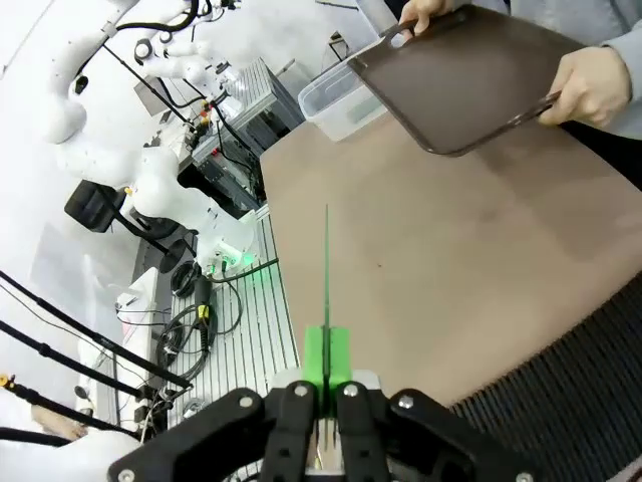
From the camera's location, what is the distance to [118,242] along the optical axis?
125.41 inches

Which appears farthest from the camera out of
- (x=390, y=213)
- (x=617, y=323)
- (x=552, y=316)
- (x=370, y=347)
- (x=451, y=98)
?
(x=390, y=213)

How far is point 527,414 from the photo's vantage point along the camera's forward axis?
1.048ft

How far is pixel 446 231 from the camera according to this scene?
54.2cm

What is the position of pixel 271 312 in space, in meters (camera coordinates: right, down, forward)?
(-0.121, 0.157, 0.873)

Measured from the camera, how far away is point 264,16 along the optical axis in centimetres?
265.5

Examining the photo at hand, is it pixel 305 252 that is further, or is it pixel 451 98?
pixel 305 252

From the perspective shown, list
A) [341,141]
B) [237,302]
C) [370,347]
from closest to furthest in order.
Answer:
[370,347] < [341,141] < [237,302]

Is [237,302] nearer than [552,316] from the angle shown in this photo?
No

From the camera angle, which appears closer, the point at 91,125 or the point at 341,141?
the point at 341,141

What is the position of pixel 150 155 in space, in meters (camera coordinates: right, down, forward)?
(-0.453, -0.250, 0.866)

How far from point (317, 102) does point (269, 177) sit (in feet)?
0.809

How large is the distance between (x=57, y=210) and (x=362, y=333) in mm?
3131

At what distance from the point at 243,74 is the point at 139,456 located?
106.99 inches

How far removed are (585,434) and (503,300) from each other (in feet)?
0.688

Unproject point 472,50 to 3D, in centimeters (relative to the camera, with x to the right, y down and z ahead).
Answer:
(24.0, -31.2, 47.2)

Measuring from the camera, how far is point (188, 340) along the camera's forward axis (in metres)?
1.003

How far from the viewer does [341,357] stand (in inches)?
4.94

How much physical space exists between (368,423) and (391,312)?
44.7cm

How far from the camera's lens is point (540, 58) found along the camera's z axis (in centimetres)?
38.0

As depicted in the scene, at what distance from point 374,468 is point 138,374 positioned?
1.137 m

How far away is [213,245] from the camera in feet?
3.316

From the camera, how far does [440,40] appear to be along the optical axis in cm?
53.9
